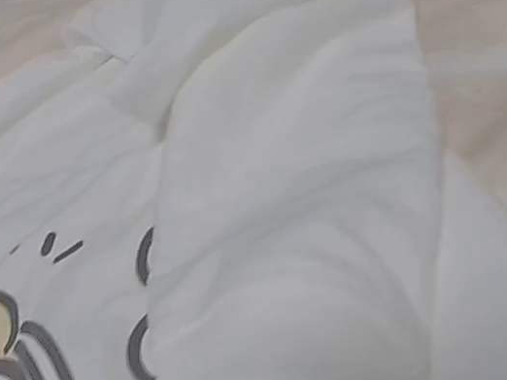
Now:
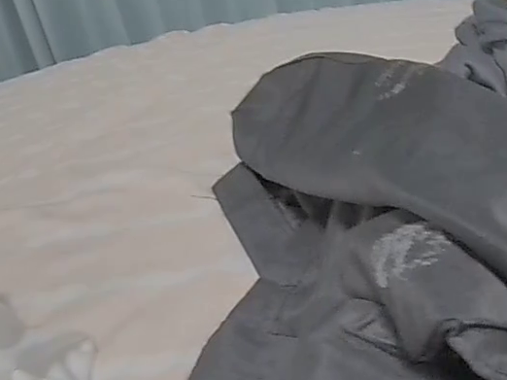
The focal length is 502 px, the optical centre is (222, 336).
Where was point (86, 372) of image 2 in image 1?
out of view
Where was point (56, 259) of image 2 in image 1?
out of view
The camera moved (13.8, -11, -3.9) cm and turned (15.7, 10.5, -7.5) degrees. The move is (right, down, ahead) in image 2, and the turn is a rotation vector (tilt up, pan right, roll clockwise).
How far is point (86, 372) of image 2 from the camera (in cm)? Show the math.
Match in image 1: out of view, so can't triangulate
Estimated depth ≈ 26.9 cm
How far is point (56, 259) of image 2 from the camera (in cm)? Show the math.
Match in image 1: out of view, so can't triangulate
Estimated depth ≈ 36.1 cm
